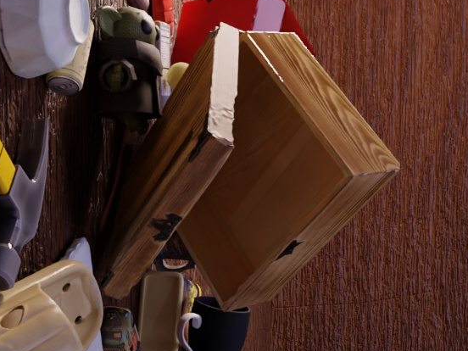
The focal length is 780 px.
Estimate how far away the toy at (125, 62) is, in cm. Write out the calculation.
Endpoints: (129, 5), (130, 131)
True span ~ 15.4 cm
Span in the image = sqrt((130 - 129)**2 + (131 - 5)**2) = 126 px
Depth = focal length * true span / span in the image = 780 * 15.4 / 126 = 95.3 cm
